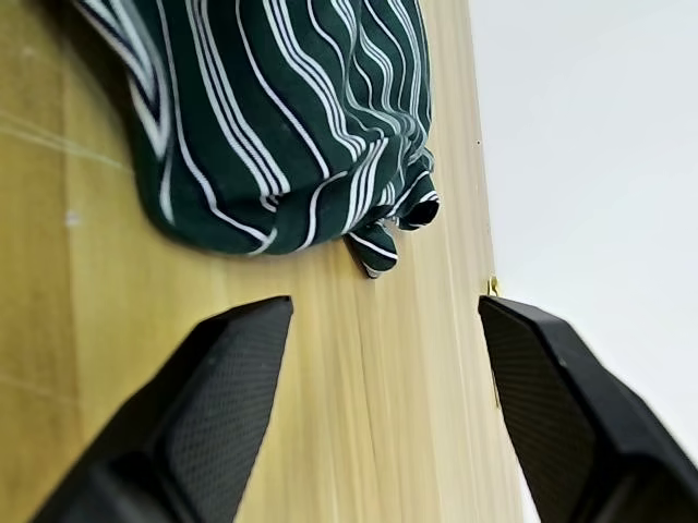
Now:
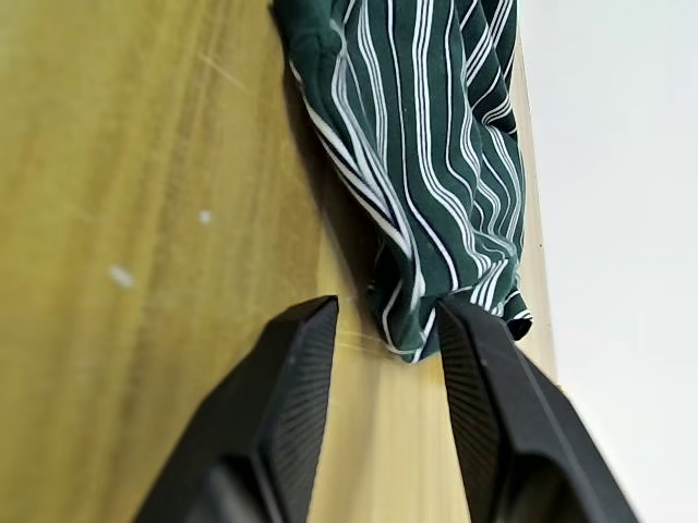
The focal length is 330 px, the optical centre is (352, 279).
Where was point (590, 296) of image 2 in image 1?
[494, 185]
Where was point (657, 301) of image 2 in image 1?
[550, 182]
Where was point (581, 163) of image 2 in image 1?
[487, 47]
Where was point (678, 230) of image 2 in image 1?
[571, 111]
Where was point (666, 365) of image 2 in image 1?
[556, 240]
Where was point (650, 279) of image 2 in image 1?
[545, 162]
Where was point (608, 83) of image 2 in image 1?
out of view
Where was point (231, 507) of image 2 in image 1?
on the gripper
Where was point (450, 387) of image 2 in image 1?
on the gripper
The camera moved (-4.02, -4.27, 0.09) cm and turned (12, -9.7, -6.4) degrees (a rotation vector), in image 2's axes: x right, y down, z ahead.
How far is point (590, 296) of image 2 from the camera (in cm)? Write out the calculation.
Match in image 1: (494, 185)
Lens distortion: small
Corrected for the turn = (494, 185) rotated by (-12, 9.7, 6.4) degrees = (567, 272)
Parallax in y = 272 - 296 = -24 px
Pixels from centre = 272 - 279 = -7 px
Depth = (focal length * move down - pixels from centre * move ahead) / parallax = (330 * (-4.27) - (-7) * 0.09) / (-24) = (-1409.1 - (-0.63)) / (-24) = -1408.47 / (-24) = 58.7 cm
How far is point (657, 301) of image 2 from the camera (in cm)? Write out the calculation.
Match in image 1: (550, 182)
Lens distortion: small
Corrected for the turn = (550, 182) rotated by (-12, 9.7, 6.4) degrees = (634, 274)
Parallax in y = 274 - 301 = -27 px
Pixels from centre = 274 - 279 = -5 px
Depth = (focal length * move down - pixels from centre * move ahead) / parallax = (330 * (-4.27) - (-5) * 0.09) / (-27) = (-1409.1 - (-0.45)) / (-27) = -1408.65 / (-27) = 52.2 cm
